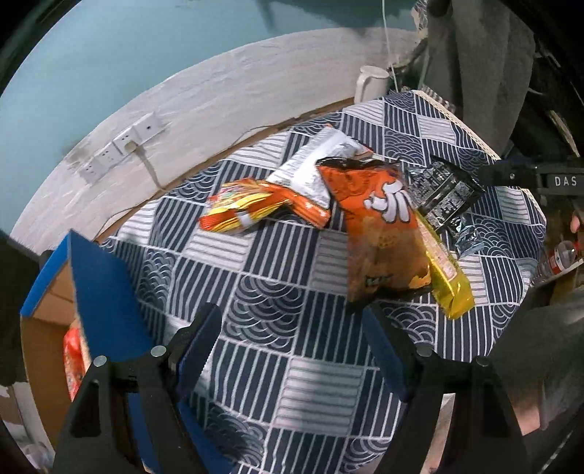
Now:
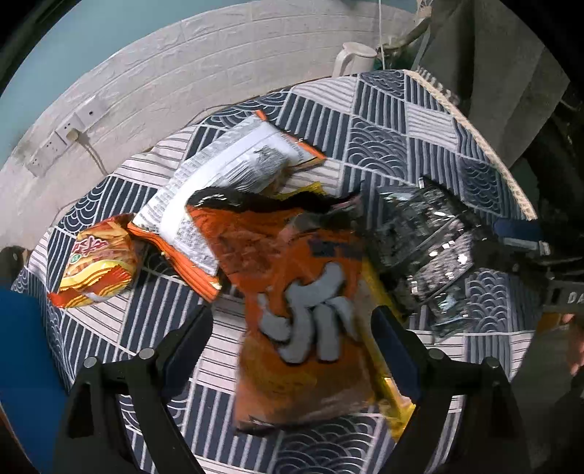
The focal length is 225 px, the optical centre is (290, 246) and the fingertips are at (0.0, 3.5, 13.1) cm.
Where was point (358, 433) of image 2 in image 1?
[425, 319]
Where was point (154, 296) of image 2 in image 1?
[274, 232]
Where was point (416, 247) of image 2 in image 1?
[434, 191]
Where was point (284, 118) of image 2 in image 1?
[344, 129]
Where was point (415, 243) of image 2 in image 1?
[433, 189]
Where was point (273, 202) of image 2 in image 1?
[361, 163]
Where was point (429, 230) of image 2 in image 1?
[440, 182]
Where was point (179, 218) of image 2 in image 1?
[308, 174]
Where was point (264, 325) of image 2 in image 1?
[374, 205]
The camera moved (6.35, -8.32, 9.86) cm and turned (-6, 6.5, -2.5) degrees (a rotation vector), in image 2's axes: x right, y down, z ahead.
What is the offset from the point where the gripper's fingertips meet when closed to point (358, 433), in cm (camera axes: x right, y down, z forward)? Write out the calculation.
In image 1: (425, 319)
Lens distortion: too large to triangulate
Depth by eye ≈ 12.2 cm
Right of the camera ≈ 5.3 cm
Down from the camera ≈ 14.5 cm
Offset = (right, down, depth) - fingertips = (5.3, 14.5, 12.2) - (0.0, 3.5, 13.1) = (5.3, 11.0, -0.9) cm
Is that point where the fingertips would close? no
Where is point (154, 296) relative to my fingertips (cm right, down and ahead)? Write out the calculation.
In image 1: (274, 232)
Lens distortion: too large to triangulate
Depth by eye ≈ 15.3 cm
Right of the camera ≈ -11.0 cm
Down from the camera ≈ 4.1 cm
Offset = (right, down, depth) - fingertips = (-11.0, 4.1, 15.3) - (0.0, 3.5, 13.1) = (-11.0, 0.6, 2.2) cm
Is that point where the fingertips would close? no
